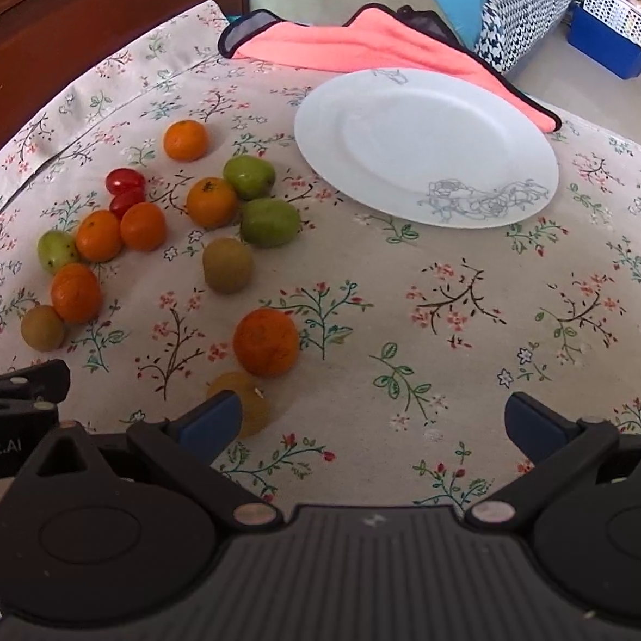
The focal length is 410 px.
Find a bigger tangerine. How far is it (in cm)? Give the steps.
Pixel: (265, 335)
Endpoints: (266, 308), (266, 376)
Size in the image = 376 − 308 = 68 px
True size ≈ 3.1 cm
Distance = focal length × true size / size in the image = 410 × 3.1 / 68 = 18.7 cm
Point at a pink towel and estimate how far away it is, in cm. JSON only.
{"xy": [374, 40], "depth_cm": 33.9}
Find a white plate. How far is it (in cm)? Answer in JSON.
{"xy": [431, 148], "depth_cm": 29.0}
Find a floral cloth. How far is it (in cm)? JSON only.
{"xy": [422, 327], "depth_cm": 21.4}
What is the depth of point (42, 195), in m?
0.236
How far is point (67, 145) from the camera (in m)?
0.265
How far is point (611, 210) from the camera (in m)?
0.295
